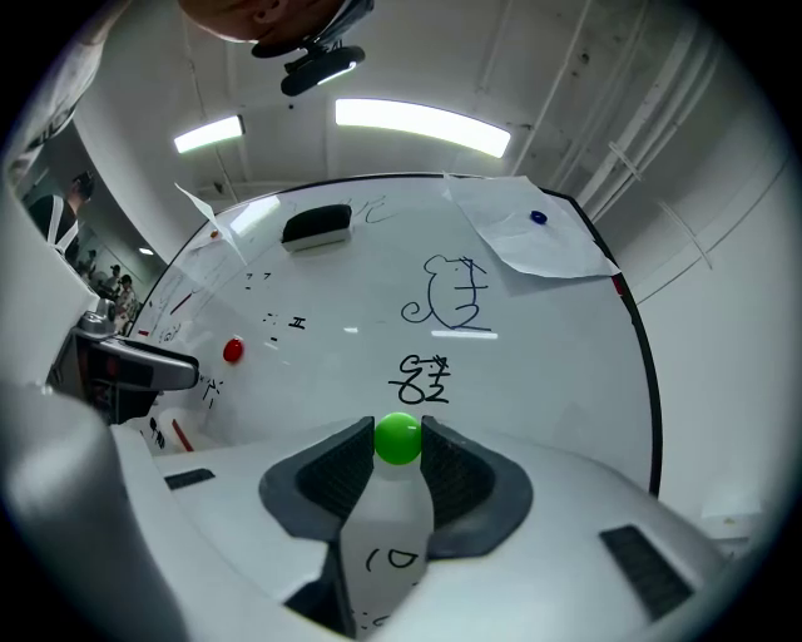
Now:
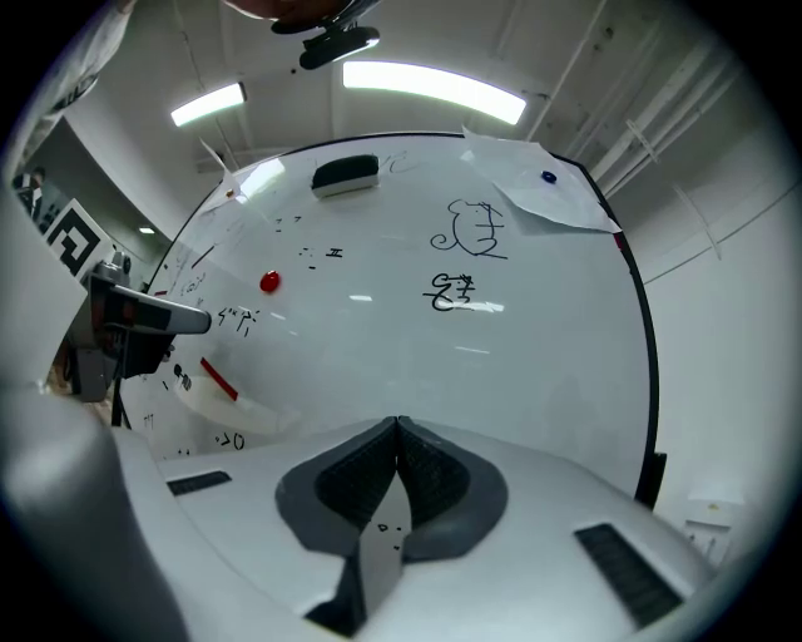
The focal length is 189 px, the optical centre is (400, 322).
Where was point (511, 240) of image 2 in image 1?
[496, 304]
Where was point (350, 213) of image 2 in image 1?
[318, 273]
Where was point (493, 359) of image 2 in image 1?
hidden
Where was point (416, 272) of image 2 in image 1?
[384, 351]
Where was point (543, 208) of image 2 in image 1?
[533, 260]
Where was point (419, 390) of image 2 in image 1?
[381, 495]
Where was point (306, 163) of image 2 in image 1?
[287, 208]
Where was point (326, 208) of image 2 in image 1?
[296, 265]
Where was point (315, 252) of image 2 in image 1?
[278, 320]
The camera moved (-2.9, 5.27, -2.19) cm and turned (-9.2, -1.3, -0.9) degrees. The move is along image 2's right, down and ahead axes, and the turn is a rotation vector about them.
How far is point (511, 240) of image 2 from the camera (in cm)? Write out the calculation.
Match in image 1: (496, 304)
Lens distortion: too large to triangulate
Depth ≈ 19.7 cm
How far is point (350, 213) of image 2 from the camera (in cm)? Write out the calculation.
Match in image 1: (318, 273)
Lens distortion: too large to triangulate
Depth ≈ 24.5 cm
